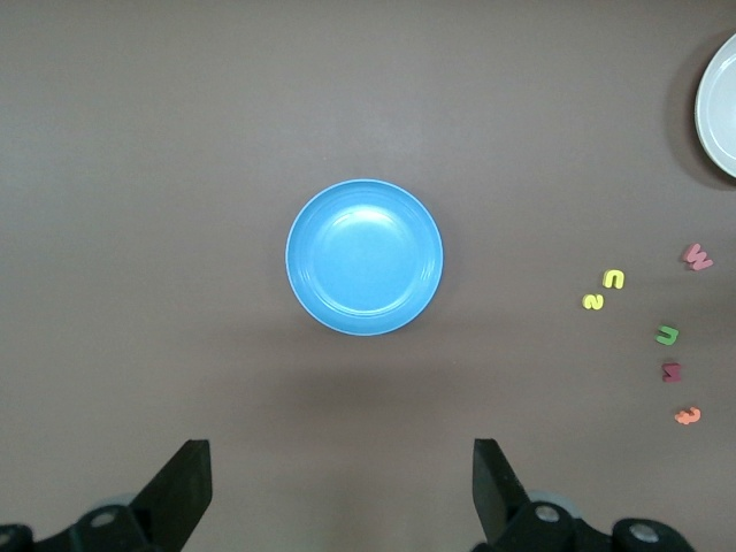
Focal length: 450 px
The real width of the blue plate at (363, 244) is roughly 19.7 cm.
The blue plate at (363, 244) has a depth from the camera of 57.6 cm.
